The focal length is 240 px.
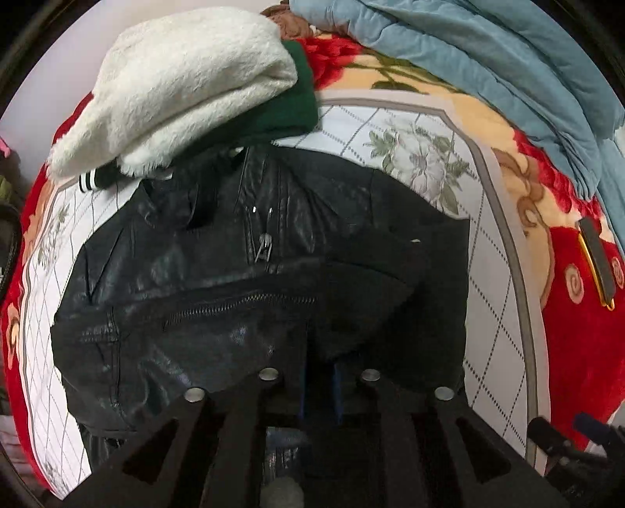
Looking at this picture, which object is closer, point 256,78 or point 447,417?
point 447,417

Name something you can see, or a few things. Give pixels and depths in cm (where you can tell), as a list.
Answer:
- folded white fluffy garment [188,94]: 17.3 cm
- black leather jacket [234,281]
- white quilted sheet [488,313]
- blue quilt [488,59]

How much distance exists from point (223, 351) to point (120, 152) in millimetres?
252

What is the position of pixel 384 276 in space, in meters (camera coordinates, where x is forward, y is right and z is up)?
(0.133, 0.039, -0.008)

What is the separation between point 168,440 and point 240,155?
10.62 inches

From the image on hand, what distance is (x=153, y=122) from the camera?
0.181m

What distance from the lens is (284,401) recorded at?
6.9cm

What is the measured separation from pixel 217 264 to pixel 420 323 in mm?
170

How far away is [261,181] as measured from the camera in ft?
0.752

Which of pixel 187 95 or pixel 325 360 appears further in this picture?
pixel 187 95

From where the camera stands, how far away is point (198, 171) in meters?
0.238

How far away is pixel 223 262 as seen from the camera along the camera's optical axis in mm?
206

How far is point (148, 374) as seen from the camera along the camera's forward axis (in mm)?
167

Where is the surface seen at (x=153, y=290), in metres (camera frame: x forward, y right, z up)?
(0.205, -0.163, -0.027)

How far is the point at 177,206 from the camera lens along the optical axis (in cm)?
23.8

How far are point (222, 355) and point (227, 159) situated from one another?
209 millimetres

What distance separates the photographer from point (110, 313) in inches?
7.62

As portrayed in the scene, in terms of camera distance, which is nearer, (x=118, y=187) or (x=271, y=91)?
(x=271, y=91)
